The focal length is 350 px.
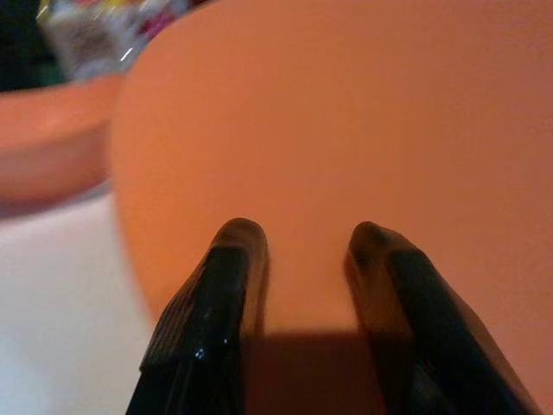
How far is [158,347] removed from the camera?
0.06m

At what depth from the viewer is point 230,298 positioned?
6.5cm

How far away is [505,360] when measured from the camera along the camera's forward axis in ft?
0.20

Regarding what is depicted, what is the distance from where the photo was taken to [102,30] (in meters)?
0.35

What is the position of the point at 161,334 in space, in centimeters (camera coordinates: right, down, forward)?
(-2.1, 2.3, 6.4)

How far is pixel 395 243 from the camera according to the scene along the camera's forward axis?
3.15 inches

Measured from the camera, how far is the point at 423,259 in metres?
0.07

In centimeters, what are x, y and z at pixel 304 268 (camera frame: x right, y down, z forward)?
(0.7, 1.8, 10.4)

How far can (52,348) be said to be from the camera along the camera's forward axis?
13.7 centimetres

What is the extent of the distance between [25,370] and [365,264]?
0.434 ft

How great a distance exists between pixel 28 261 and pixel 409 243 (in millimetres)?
200

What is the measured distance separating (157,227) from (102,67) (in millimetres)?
324

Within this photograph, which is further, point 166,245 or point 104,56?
point 104,56

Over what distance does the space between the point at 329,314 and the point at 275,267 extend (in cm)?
2.1

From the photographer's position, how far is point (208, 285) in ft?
0.22

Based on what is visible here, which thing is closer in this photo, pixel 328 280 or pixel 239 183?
pixel 328 280

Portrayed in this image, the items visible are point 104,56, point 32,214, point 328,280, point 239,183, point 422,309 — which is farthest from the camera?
point 104,56

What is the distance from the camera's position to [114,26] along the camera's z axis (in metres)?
0.35

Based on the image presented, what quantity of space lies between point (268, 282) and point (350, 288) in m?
0.02

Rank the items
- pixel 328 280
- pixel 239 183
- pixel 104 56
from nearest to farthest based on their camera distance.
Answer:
pixel 328 280 → pixel 239 183 → pixel 104 56

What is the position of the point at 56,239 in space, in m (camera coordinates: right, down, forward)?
(-0.131, 0.018, 0.206)

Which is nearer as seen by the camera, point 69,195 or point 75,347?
point 75,347

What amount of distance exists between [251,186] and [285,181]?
0.01 m
